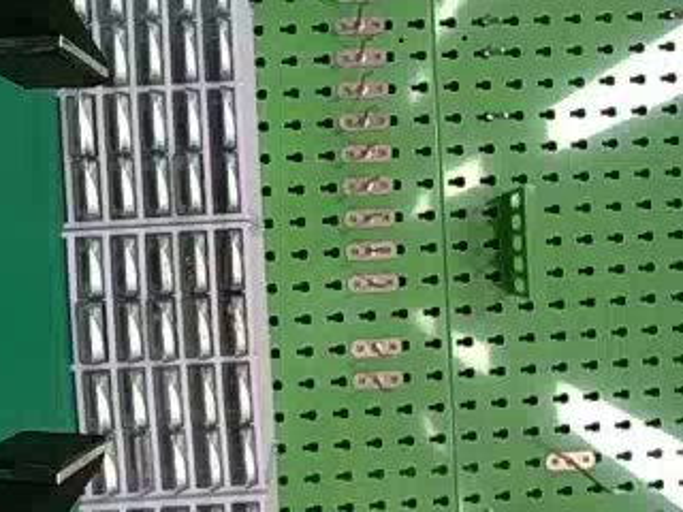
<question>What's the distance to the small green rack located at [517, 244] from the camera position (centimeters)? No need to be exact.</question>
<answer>Roughly 67 centimetres from the viewpoint.</answer>
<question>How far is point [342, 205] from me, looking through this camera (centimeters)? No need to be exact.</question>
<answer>Estimated at 71 centimetres.</answer>
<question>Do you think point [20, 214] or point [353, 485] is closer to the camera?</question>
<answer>Point [20, 214], I think.</answer>
